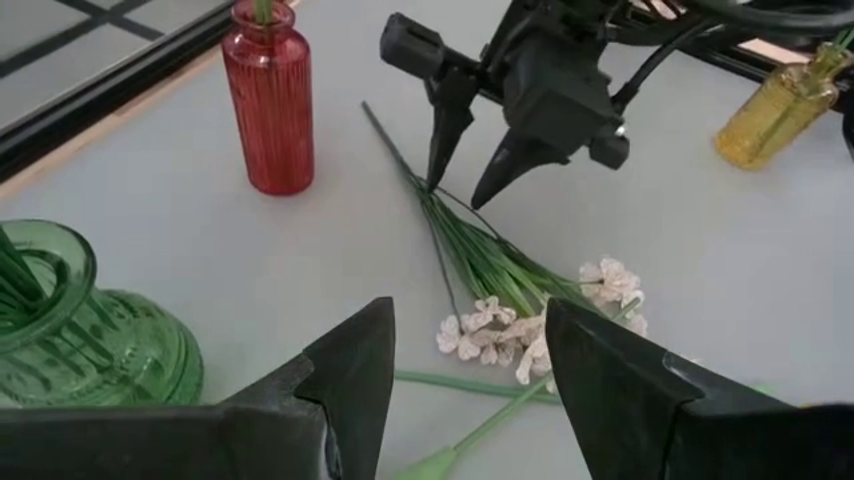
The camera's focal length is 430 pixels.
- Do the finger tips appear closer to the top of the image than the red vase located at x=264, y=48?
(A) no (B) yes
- A
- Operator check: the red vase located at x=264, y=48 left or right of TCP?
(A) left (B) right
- A
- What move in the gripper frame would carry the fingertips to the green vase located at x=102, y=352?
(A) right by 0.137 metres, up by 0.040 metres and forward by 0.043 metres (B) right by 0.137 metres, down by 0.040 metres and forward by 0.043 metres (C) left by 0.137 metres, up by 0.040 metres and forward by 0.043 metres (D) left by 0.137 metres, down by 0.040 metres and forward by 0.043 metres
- D
